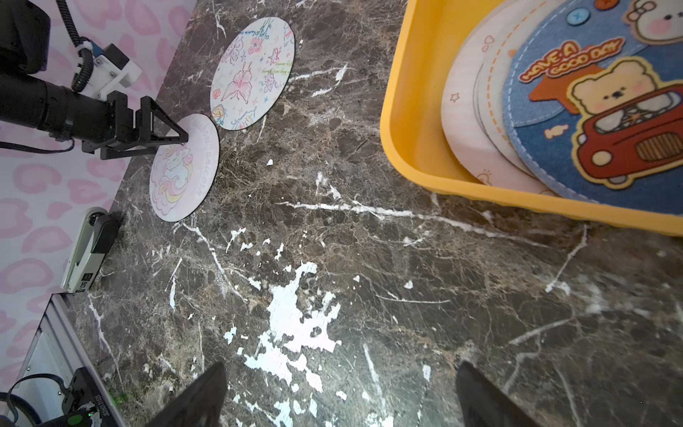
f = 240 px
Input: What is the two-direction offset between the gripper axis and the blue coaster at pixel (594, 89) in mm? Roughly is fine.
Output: You point straight at the blue coaster at pixel (594, 89) after moving 180 mm to the right and 85 mm up.
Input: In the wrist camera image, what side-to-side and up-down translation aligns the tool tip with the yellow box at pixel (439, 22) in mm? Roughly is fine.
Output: Along its own axes, the gripper should go toward the yellow box by 95 mm to the right and 141 mm up.
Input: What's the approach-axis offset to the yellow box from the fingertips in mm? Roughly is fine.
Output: The approach-axis offset between the TCP and the yellow box is 235 mm.
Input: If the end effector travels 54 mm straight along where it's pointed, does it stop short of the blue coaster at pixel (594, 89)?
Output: Yes
